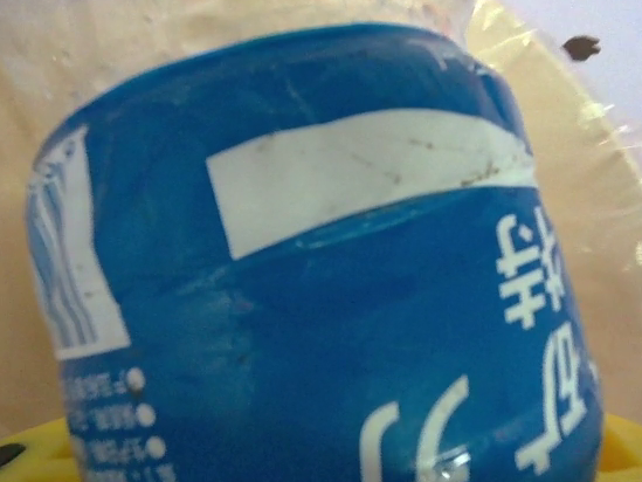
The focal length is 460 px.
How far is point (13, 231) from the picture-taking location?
0.745 feet

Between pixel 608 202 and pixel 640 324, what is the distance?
38 millimetres

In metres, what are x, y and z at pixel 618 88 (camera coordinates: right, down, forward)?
(0.205, -0.105, 0.305)

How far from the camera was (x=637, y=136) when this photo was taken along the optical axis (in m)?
0.346

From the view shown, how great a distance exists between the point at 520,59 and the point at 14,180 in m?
0.222

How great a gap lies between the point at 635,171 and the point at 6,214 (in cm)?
26.0

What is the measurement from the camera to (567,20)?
26.2cm

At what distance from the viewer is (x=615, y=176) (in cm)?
14.0

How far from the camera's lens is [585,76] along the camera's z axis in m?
0.299

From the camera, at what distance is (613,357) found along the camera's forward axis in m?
0.135

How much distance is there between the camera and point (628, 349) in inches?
5.19

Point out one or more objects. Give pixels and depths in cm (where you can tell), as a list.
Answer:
- thin shiny liner (629, 217): 13.6 cm
- glossy blue label (233, 415)
- blue-labelled bottle (312, 297)

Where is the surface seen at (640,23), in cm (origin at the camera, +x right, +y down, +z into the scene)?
(19.0, -12.9, 26.1)

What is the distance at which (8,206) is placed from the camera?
0.220 meters

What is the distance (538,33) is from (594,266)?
0.191 m
